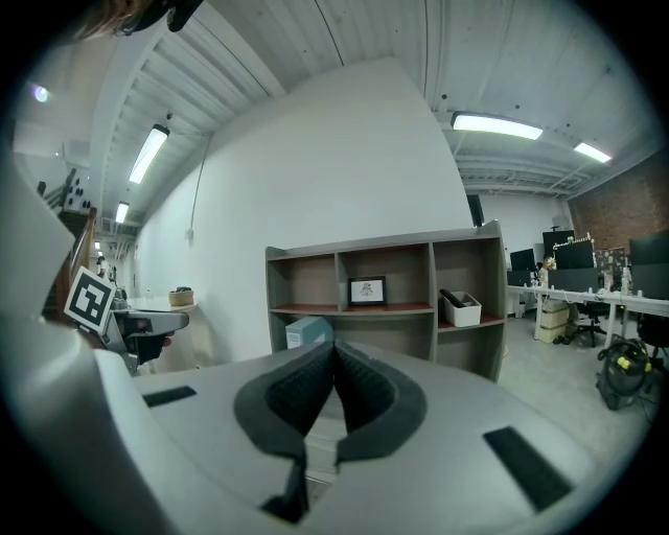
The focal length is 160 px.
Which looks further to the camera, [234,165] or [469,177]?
[469,177]

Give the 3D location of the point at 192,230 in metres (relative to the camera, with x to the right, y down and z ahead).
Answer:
(-1.247, -0.310, 1.103)

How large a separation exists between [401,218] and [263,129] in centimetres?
120.0

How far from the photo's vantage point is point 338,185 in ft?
2.270

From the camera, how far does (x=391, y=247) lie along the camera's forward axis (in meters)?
0.483

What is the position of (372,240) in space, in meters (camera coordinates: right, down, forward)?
(0.152, -0.097, 0.605)

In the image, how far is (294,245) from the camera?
74.6 cm

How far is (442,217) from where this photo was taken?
54.5 cm

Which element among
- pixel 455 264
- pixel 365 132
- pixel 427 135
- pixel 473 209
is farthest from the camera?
pixel 473 209

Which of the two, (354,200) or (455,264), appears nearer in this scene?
(455,264)

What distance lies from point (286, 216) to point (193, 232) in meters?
1.032

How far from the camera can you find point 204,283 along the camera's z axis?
99.1 cm

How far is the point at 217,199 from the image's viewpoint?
39.27 inches

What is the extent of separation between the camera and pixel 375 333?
1.926ft

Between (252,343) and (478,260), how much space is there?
118.3 cm

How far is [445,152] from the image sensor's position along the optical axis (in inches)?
21.23

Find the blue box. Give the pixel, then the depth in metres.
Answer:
(308, 331), 0.448 metres

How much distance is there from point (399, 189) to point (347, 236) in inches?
11.97
